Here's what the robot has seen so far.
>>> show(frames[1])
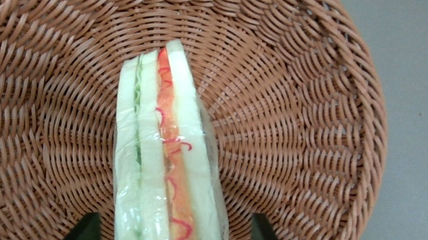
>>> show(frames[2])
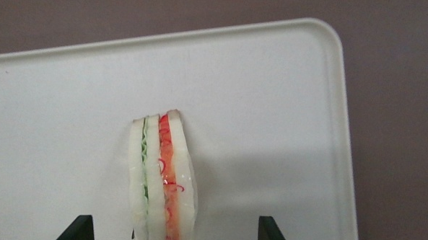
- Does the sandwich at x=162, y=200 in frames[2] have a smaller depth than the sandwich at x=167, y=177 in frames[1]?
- No.
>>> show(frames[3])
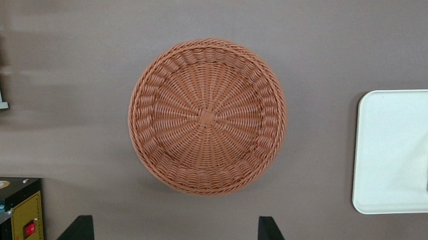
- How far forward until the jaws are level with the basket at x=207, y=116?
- Roughly 16 inches.
